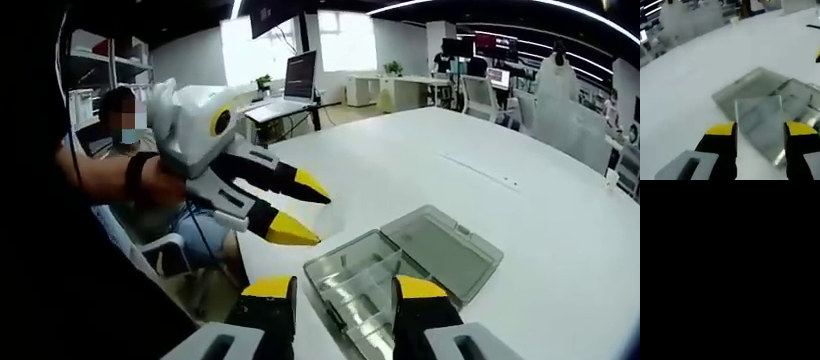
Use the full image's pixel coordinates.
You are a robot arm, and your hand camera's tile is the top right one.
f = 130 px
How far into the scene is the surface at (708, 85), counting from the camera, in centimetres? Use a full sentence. From where the picture was taken, the surface at (708, 85) is about 42.3 centimetres away.
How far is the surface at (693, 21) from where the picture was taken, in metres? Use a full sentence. Relative to the camera, the surface at (693, 21) sits at a depth of 1.054 metres.
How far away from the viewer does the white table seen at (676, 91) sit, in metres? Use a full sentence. The depth of the white table seen at (676, 91) is 0.459 metres.
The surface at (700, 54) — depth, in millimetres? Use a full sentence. From the viewpoint of this photo, the surface at (700, 54) is 678 millimetres away.
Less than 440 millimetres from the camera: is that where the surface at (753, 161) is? yes
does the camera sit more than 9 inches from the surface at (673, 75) yes
